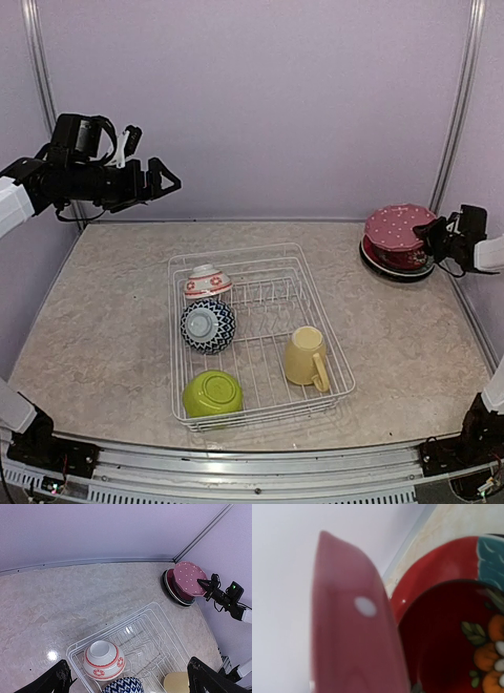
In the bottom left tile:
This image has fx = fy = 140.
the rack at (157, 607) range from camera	587 mm
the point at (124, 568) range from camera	611 mm
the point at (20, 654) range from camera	285 mm
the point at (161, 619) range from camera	564 mm
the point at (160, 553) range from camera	768 mm
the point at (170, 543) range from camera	705 mm
